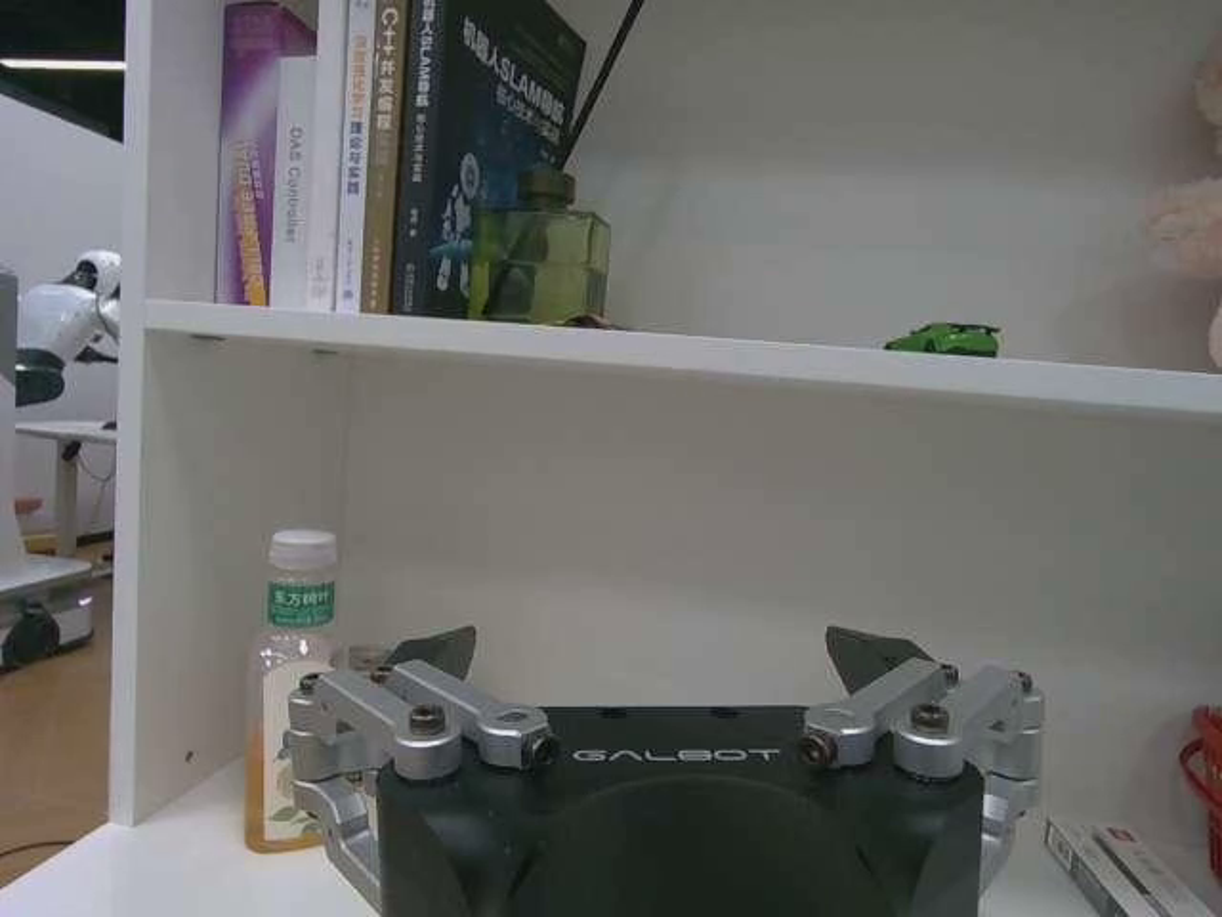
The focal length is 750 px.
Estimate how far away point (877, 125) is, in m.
0.58
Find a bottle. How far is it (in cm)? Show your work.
Location: (294, 648)
Edges: (280, 850), (300, 530)
Span in the image = √((300 - 280)² + (850 - 530)²) = 321 px
Physical span ≈ 20.3 cm
Depth = focal length × physical span / span in the image = 750 × 20.3 / 321 = 47.4 cm
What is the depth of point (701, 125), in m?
0.61
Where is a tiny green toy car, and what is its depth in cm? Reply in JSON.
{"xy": [961, 339], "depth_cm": 41.5}
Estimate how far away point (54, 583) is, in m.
2.47
